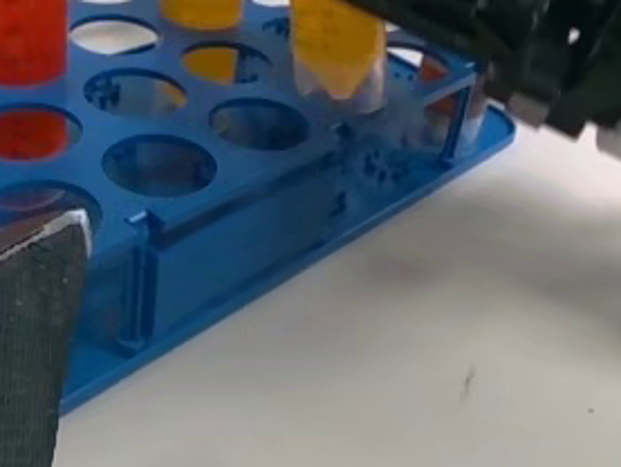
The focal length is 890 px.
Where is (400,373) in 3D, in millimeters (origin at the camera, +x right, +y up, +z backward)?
(23, -36, -232)

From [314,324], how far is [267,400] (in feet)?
0.103

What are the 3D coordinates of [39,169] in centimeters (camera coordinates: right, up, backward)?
(-6.3, 1.5, -20.6)

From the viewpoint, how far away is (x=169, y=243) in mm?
209

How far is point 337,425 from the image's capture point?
0.706 ft

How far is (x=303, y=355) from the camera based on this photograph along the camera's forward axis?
234 mm

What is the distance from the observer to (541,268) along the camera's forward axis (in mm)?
279

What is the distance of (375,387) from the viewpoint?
0.746 ft

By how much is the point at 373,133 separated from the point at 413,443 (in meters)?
0.088

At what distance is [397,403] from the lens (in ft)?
0.734

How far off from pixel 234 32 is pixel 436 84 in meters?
0.066

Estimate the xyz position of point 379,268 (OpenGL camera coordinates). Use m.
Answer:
(0.021, -0.010, -0.269)

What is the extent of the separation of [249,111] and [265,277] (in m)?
0.047

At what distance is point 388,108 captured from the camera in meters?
0.260

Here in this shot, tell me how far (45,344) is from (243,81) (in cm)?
19.0

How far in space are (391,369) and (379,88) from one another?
0.261 feet

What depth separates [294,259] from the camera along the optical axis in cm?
25.7

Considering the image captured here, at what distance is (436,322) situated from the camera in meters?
0.251
